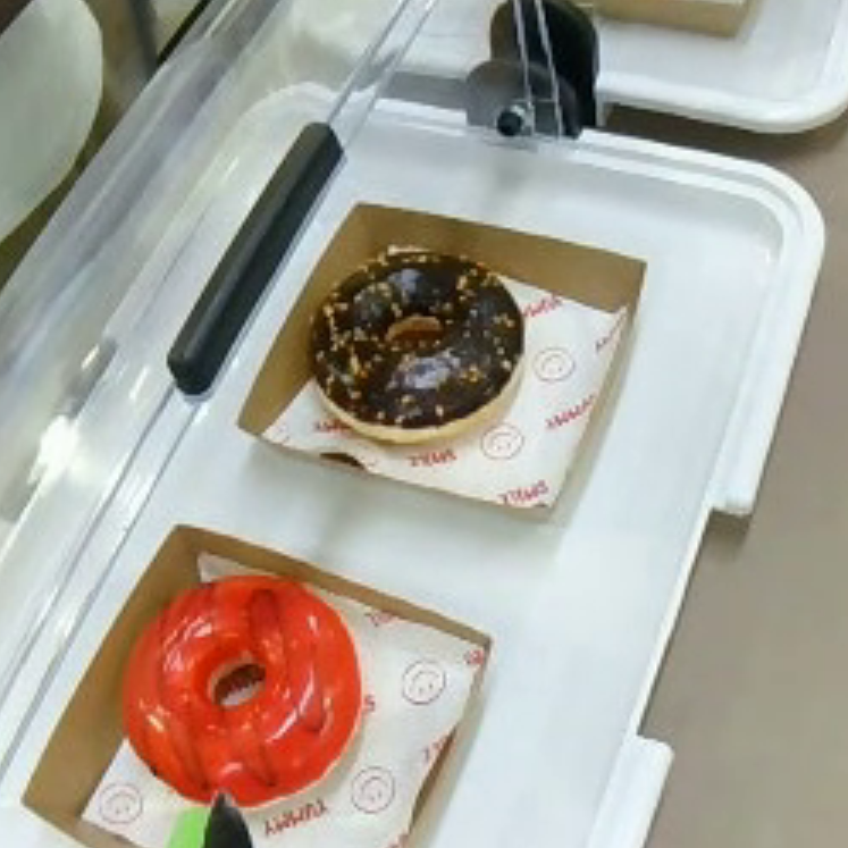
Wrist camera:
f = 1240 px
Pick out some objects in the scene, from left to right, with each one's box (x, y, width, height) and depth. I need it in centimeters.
1. red glazed donut: [123, 576, 238, 231]; 43.0 cm
2. brown cardboard box: [238, 204, 409, 293]; 54.7 cm
3. chocolate donut: [310, 249, 214, 194]; 52.2 cm

